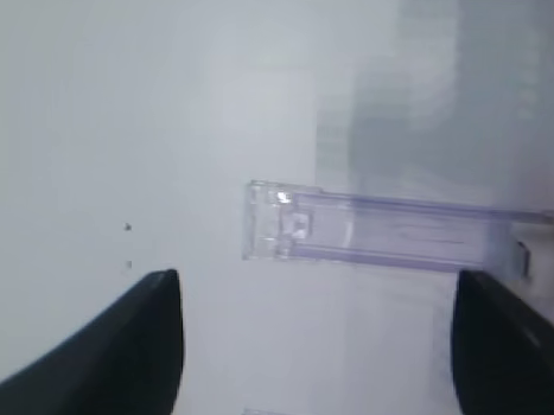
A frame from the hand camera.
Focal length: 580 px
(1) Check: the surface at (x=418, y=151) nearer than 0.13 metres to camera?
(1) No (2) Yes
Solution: (1) No
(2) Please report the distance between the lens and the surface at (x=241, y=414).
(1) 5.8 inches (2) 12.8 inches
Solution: (2) 12.8 inches
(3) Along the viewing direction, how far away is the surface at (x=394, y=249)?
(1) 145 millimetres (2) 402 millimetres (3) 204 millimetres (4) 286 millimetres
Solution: (4) 286 millimetres
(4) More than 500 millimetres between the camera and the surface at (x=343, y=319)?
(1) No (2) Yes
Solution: (1) No
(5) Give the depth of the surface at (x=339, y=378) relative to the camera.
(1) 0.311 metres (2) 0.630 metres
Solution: (1) 0.311 metres
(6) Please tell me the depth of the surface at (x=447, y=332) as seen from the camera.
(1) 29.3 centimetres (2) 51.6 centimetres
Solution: (1) 29.3 centimetres
